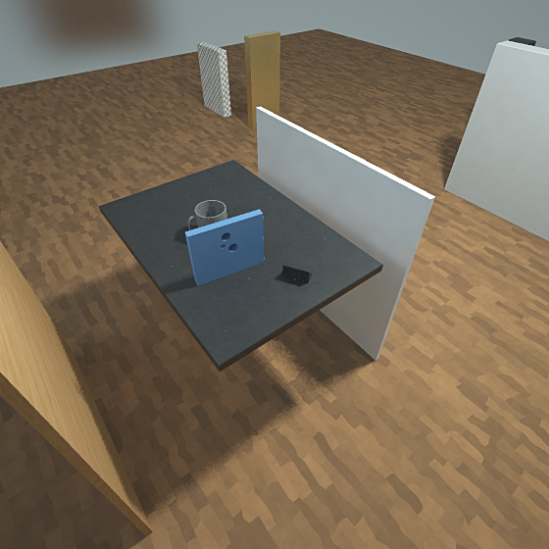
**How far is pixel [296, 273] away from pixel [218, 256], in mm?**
222 mm

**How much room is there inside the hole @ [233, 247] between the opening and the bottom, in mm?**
18 mm

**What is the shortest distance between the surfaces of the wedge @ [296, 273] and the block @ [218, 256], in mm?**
73 mm

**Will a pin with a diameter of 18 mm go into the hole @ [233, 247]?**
Yes

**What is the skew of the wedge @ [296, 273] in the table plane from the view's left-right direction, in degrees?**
21°

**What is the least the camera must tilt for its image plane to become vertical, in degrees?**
44°

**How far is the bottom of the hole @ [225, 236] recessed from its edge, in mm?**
18 mm

